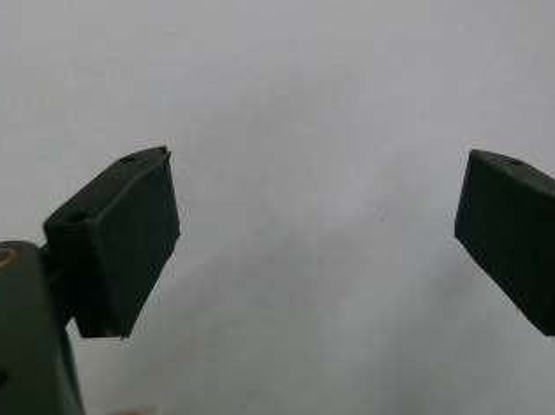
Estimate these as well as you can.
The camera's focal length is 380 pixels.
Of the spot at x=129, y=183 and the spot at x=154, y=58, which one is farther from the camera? The spot at x=154, y=58
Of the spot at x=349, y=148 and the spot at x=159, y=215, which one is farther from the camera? The spot at x=349, y=148
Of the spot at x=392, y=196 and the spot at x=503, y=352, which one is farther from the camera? The spot at x=392, y=196
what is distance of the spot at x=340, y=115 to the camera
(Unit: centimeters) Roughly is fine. About 15 centimeters
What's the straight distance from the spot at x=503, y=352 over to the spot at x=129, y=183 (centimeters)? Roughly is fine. About 12 centimeters
